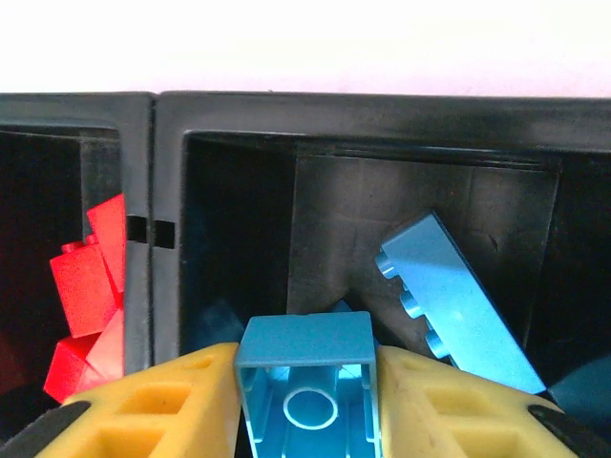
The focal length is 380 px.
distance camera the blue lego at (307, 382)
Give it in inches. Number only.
3.3
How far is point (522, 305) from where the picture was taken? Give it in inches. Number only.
5.5
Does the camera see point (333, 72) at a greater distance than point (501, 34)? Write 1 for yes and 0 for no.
1
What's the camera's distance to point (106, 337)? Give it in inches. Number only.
5.8
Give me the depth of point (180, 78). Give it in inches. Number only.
6.8
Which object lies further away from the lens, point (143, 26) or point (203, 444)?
point (143, 26)
